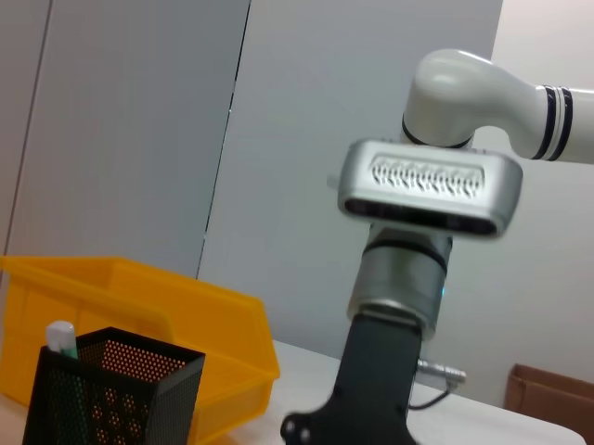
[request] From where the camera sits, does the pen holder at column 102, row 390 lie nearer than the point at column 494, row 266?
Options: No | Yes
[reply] Yes
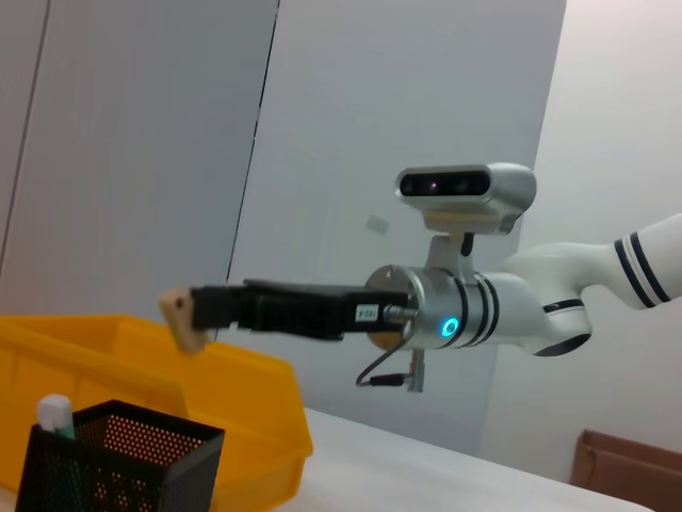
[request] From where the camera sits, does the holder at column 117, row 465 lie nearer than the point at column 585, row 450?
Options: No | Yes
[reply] Yes
